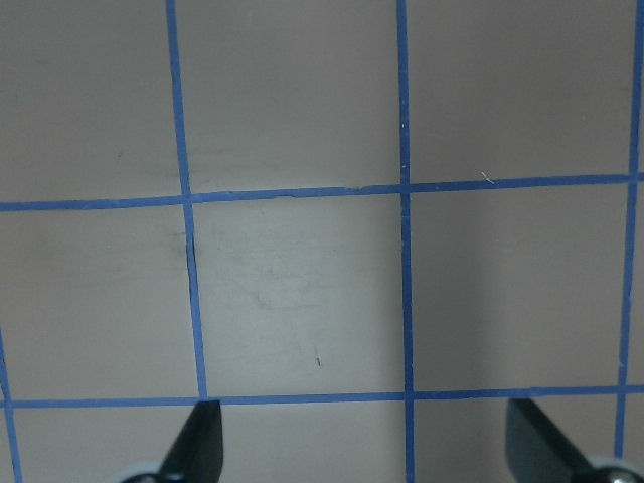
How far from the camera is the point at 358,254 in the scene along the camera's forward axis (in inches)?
20.38

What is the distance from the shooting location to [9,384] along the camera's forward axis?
0.556 meters

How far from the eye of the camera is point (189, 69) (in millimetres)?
498

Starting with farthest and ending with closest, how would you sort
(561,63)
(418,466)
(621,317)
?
(418,466), (621,317), (561,63)

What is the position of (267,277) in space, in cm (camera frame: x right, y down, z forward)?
(-6.7, 4.1, 52.5)

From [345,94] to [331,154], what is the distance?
0.065 meters

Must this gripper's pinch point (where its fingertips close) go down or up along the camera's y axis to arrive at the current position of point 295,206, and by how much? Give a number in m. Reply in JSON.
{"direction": "up", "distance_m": 0.096}

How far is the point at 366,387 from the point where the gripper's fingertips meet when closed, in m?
0.396

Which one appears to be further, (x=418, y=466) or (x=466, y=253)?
(x=418, y=466)

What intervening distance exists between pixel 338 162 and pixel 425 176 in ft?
0.311

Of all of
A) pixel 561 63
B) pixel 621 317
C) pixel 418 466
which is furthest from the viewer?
pixel 418 466

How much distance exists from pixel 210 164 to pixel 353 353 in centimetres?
26.6

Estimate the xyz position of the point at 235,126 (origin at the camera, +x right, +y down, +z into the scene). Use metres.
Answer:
(-0.098, -0.124, 0.504)

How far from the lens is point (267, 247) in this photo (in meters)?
0.521

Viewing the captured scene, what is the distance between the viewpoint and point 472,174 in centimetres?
50.1

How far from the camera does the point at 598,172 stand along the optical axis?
1.622 feet

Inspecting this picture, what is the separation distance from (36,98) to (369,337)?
45.5cm

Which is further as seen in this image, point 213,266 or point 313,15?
point 213,266

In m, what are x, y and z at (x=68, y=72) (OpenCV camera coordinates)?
(-0.280, -0.182, 0.504)

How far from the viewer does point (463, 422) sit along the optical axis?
53.9 cm

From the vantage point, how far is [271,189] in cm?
51.2

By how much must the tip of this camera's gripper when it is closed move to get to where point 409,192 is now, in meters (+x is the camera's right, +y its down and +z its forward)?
(0.078, -0.111, 0.346)

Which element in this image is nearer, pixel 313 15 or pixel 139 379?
pixel 313 15

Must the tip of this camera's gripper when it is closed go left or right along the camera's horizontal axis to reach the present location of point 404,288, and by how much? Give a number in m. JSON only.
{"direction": "right", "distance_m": 0.075}

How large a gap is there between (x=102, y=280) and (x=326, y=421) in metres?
0.307

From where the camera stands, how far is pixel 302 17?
1.593ft

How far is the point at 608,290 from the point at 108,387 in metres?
0.583
